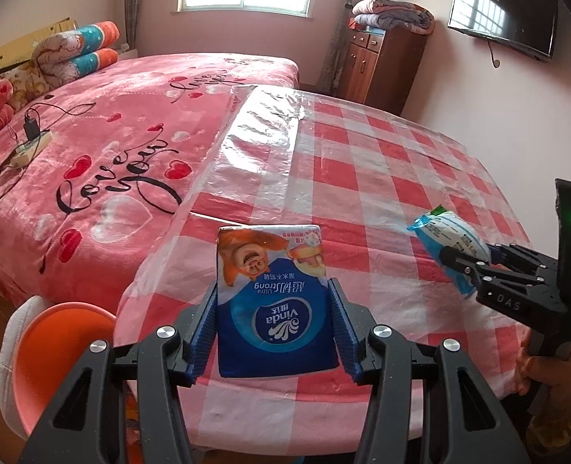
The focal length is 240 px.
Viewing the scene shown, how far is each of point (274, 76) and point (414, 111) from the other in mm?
1033

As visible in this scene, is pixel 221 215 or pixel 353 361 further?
pixel 221 215

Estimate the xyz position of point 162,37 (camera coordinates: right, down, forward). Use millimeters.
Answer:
(-1348, -2158, 1779)

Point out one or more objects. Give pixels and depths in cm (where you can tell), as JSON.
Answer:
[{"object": "power strip", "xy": [33, 149]}, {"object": "bed", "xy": [120, 131], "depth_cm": 48.6}]

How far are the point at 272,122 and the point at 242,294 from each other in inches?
12.73

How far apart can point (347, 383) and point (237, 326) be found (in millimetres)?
103

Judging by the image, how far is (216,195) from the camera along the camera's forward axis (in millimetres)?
231

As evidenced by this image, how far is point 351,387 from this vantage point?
141mm

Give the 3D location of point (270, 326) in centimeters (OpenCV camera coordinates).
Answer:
(-0.6, 4.0, 9.9)

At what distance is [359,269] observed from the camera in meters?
0.207

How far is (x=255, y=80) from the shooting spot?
808 millimetres

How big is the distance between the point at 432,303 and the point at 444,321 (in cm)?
2.3

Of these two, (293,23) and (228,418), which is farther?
(293,23)

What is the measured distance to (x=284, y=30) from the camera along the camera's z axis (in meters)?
1.858

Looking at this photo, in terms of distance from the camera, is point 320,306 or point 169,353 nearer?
point 169,353

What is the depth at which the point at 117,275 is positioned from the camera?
0.252 metres

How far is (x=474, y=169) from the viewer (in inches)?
16.86

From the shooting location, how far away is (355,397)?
0.447 feet
